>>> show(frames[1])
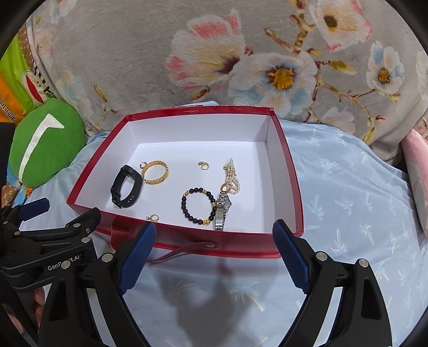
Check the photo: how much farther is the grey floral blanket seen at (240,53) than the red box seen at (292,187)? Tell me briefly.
By about 78 mm.
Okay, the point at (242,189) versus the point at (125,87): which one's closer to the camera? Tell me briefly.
The point at (242,189) is closer.
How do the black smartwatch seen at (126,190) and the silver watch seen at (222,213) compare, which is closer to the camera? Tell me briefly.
It's the silver watch.
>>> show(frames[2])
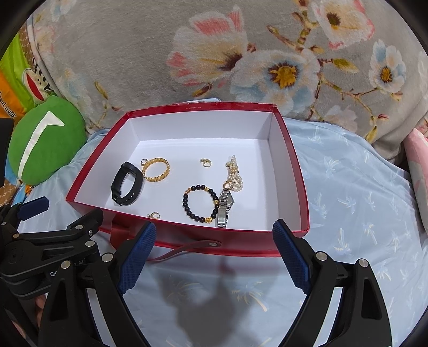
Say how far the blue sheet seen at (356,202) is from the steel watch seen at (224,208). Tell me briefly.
I'd say 279 mm.
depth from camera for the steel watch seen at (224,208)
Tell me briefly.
Its depth is about 239 mm.
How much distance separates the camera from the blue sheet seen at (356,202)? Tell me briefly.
It's about 250 mm away.
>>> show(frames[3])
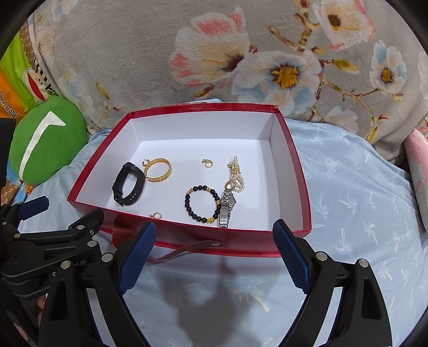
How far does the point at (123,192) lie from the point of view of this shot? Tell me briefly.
Estimated at 287 mm.
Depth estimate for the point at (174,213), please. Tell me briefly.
Roughly 256 mm.
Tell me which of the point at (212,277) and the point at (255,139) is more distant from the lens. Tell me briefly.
The point at (255,139) sits farther back.
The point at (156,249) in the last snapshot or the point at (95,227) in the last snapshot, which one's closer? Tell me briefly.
The point at (95,227) in the last snapshot, I think.
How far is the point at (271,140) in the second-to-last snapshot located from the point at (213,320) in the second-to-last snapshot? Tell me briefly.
Around 325 mm.
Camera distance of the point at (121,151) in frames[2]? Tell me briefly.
321 mm from the camera.
